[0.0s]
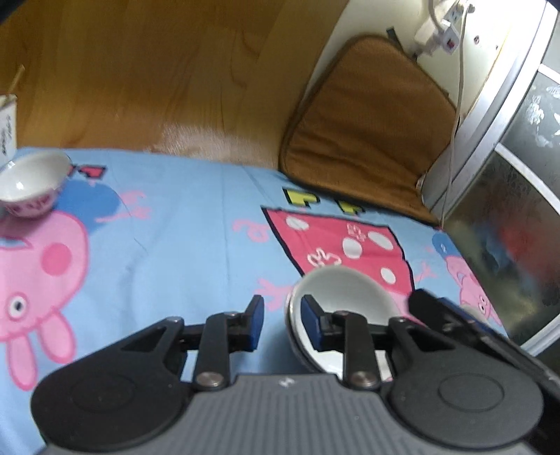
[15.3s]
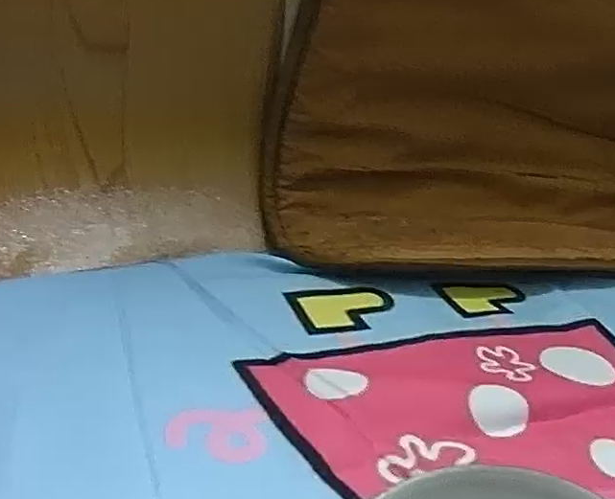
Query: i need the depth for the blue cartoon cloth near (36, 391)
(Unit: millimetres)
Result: About 282 millimeters.
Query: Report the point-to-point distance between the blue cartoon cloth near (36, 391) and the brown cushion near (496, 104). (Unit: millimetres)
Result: About 359 millimeters.
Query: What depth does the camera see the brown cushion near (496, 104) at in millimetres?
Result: About 488 millimeters.
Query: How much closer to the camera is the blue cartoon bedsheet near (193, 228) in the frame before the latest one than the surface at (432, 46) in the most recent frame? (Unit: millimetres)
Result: 207 millimeters.
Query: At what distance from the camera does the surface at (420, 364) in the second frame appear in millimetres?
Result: About 323 millimeters.
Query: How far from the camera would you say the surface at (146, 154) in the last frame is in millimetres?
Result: About 431 millimeters.
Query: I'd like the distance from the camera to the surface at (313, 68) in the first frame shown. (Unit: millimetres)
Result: About 349 millimeters.
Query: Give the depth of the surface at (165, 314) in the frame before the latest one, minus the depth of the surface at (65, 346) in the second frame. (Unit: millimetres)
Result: -149 millimeters.
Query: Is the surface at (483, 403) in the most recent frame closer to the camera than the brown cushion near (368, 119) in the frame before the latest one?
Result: Yep.
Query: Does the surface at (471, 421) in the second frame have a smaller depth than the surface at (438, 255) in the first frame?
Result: Yep.
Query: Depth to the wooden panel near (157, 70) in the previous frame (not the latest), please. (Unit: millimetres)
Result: About 282 millimeters.
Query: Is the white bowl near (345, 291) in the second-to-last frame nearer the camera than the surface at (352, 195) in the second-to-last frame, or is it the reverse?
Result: The white bowl near (345, 291) in the second-to-last frame.
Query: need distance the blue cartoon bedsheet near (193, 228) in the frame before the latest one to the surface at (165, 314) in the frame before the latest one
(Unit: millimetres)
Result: About 98 millimeters.
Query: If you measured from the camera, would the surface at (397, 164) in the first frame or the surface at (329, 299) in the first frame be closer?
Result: The surface at (329, 299) in the first frame.
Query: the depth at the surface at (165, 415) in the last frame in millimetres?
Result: About 278 millimeters.
